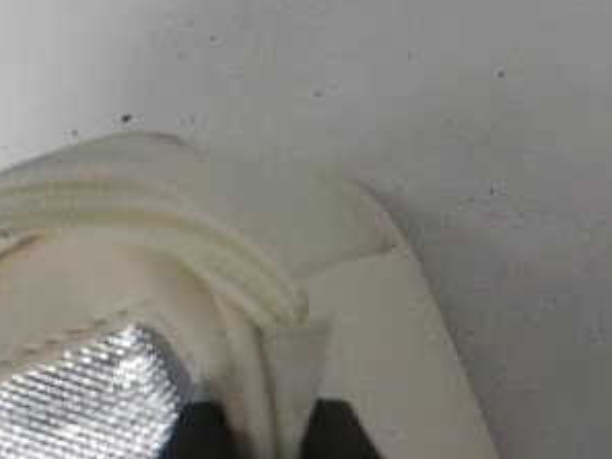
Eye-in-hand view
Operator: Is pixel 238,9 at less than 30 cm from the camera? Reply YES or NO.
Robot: YES
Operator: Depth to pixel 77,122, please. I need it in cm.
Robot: 26.0
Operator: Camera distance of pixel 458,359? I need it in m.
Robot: 0.236
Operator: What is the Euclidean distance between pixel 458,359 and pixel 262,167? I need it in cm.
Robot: 6.5
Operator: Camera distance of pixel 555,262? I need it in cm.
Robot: 23.1
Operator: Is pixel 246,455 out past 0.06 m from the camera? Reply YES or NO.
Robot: YES
